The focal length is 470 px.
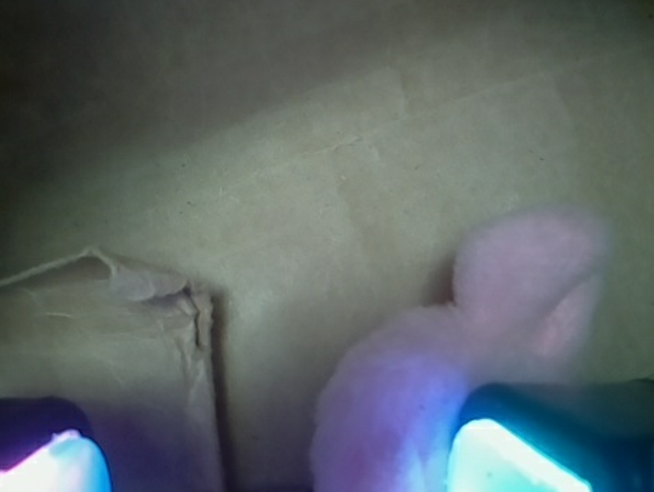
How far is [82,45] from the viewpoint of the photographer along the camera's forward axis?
0.074 meters

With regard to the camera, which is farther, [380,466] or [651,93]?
[651,93]

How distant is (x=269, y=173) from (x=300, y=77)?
0.019 meters

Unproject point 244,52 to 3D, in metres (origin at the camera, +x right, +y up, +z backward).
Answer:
(-0.015, 0.036, -0.086)

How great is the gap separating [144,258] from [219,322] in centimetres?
1.9

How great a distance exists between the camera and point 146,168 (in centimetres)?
8.6

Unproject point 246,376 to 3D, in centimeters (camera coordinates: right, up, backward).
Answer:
(-1.4, -2.4, -8.4)

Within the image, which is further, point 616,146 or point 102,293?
point 616,146

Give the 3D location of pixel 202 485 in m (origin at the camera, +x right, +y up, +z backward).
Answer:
(-0.022, -0.042, -0.078)

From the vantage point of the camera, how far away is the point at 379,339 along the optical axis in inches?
3.42

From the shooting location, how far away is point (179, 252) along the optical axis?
8.6 centimetres

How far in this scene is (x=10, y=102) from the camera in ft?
0.243

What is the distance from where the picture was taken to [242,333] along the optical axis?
8.5 centimetres

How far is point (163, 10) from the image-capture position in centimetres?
7.7

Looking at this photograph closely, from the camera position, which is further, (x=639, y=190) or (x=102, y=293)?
(x=639, y=190)

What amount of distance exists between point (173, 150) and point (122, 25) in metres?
0.023

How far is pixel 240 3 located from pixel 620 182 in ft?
0.262

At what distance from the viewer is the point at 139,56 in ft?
0.261

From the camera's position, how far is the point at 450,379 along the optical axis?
82 millimetres

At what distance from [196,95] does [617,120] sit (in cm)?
8.3

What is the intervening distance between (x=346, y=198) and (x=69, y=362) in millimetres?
59
